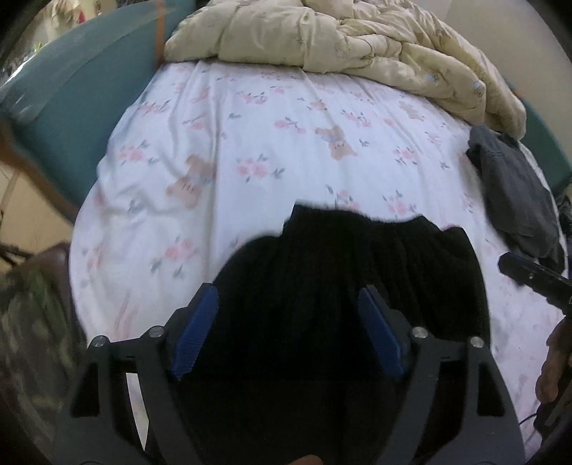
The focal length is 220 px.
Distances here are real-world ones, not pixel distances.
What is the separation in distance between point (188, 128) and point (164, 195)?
4.18 inches

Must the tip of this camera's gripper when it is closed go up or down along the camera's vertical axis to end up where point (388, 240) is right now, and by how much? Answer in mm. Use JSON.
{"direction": "up", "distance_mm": 26}

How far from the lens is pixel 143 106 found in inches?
9.85

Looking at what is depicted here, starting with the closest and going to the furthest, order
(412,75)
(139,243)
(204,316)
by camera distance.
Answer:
(204,316) < (139,243) < (412,75)

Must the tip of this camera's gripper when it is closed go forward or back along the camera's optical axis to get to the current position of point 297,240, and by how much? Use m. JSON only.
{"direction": "forward", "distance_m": 0.059}

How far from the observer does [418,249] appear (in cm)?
18.5

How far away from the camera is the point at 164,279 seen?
17.9cm

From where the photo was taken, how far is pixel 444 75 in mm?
345

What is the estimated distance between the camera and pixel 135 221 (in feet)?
0.614

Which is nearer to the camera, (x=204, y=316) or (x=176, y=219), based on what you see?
(x=204, y=316)

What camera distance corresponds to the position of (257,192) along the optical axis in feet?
0.751

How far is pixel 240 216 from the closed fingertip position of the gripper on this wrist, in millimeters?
108

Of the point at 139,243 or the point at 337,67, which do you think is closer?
the point at 139,243

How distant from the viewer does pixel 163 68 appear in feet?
1.055

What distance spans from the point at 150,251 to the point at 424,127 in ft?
1.628

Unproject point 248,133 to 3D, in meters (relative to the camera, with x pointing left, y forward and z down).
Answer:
(0.050, 0.263, -0.127)

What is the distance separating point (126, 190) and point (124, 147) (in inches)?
2.82

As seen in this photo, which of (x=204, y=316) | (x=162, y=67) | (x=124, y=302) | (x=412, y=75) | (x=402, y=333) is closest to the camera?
(x=402, y=333)

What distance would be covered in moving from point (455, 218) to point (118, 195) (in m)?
0.441

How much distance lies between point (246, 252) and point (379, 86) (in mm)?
488

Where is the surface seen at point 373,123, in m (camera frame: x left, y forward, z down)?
(-0.147, 0.320, -0.182)

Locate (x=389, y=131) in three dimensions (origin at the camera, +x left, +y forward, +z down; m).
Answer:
(-0.175, 0.318, -0.169)

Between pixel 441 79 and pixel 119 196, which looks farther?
pixel 441 79

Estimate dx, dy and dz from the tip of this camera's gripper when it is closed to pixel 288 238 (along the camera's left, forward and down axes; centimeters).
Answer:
(-0.1, 6.1, -2.9)

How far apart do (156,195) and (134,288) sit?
0.099 meters

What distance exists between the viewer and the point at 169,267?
0.185 m

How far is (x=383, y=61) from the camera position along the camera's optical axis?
1.243 ft
